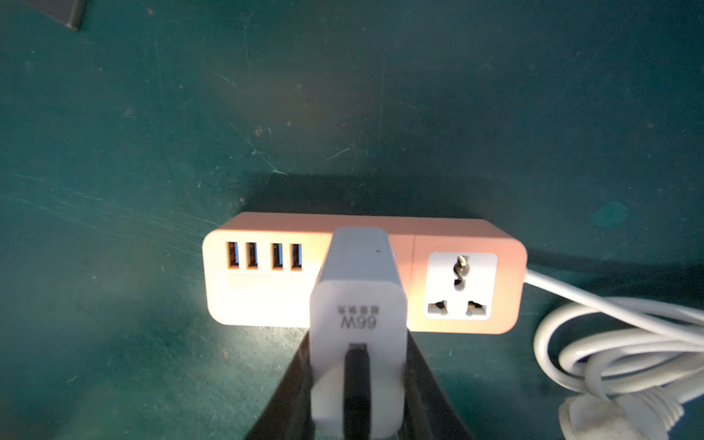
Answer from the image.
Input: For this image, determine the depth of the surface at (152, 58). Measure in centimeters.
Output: 13.3
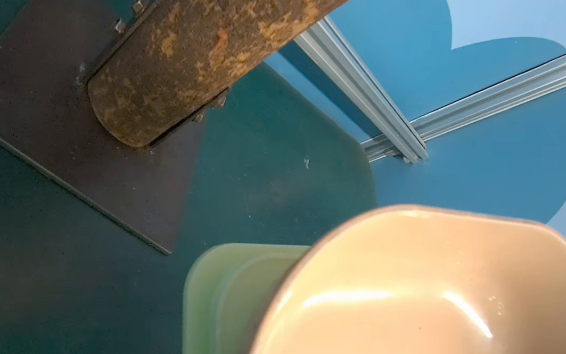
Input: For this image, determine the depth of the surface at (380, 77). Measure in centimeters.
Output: 57.0
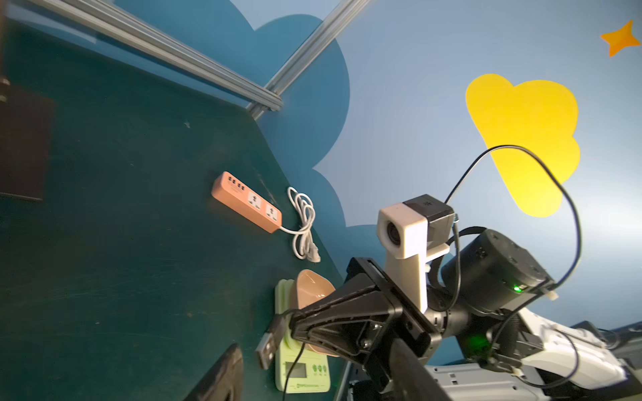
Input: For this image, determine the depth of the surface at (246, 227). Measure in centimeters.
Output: 45.6
